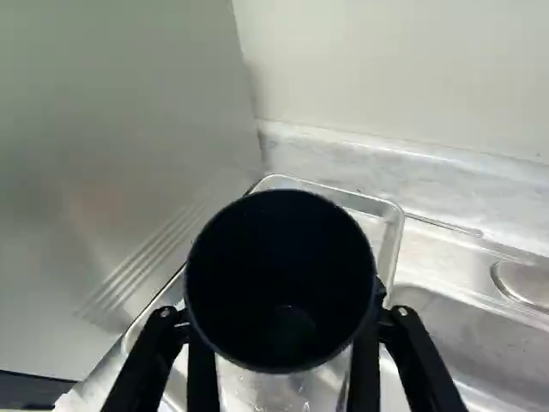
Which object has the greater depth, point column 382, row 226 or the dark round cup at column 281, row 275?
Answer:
point column 382, row 226
